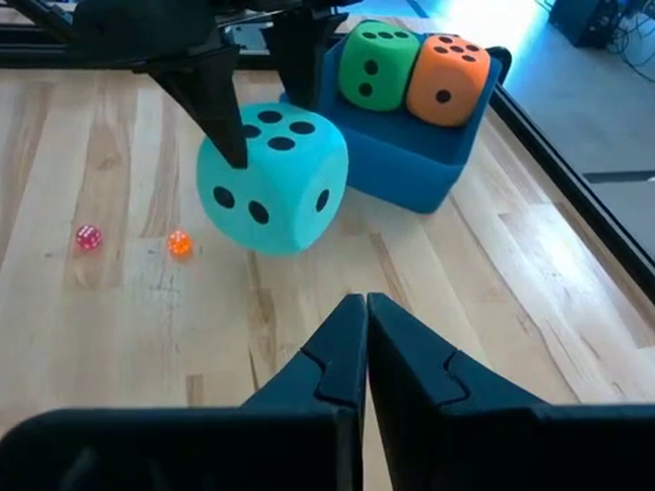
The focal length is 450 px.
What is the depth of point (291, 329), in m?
0.332
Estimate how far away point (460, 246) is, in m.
0.414
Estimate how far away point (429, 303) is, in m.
0.366
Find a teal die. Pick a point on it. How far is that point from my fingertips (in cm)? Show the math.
Where the fingertips would meet: at (375, 319), depth ≈ 10.9 cm
Teal die: at (272, 177), depth ≈ 26.9 cm
Forward = object depth - fingertip depth = 26.9 - 10.9 = 16.0 cm
Right of the fingertips ≈ -4.7 cm
Down from the fingertips ≈ -5.8 cm
Distance = sqrt(forward^2 + right^2 + down^2) = sqrt(16.0^2 + (-4.7)^2 + (-5.8)^2) = 17.7 cm
